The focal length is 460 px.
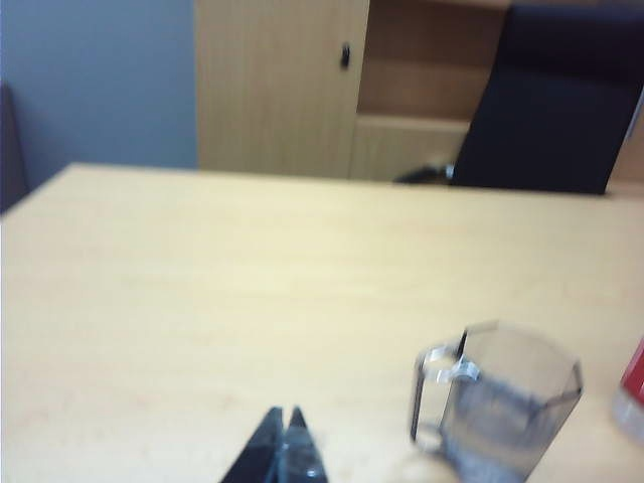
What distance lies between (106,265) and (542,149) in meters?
1.139

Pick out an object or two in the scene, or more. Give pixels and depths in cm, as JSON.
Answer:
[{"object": "mug", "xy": [501, 403], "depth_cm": 29.4}]

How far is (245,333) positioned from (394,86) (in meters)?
1.409

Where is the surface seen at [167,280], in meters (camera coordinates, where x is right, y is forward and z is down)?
(-0.201, 0.564, 0.046)

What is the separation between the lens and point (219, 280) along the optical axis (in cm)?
57.6

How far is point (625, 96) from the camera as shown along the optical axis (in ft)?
3.849

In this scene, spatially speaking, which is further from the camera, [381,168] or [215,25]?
[381,168]

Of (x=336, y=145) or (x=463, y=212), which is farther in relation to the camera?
(x=336, y=145)

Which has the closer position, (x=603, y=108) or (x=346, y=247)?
(x=346, y=247)

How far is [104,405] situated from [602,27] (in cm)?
132.1

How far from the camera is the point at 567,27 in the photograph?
1.147 m

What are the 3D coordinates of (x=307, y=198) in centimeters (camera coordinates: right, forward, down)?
(-4.5, 87.6, -8.5)

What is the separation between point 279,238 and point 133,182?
0.345 metres

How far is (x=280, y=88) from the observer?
1449 millimetres

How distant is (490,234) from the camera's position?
0.800 m

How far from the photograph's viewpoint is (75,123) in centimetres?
177.1

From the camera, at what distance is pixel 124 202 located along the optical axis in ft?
2.517

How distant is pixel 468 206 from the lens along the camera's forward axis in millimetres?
926
